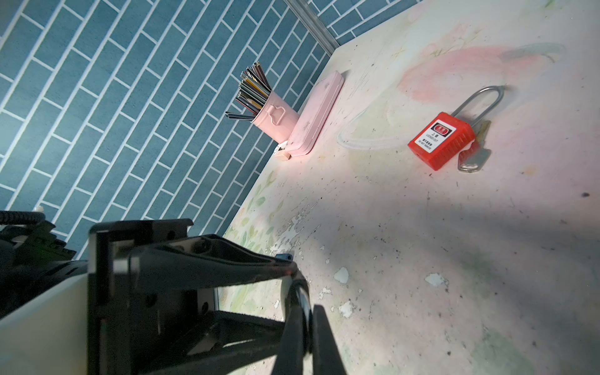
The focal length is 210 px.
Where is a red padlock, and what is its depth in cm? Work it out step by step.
Pixel: (448, 133)
Endpoints: (452, 113), (474, 138)
Apparent size = √((474 − 452)² + (138 − 113)²) = 33 px
True size ≈ 3.1 cm
Depth = focal length × true size ÷ apparent size = 210 × 3.1 ÷ 33 = 19.7 cm
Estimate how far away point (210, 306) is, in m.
0.159
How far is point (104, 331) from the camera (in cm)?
10.4
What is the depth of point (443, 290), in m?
0.169
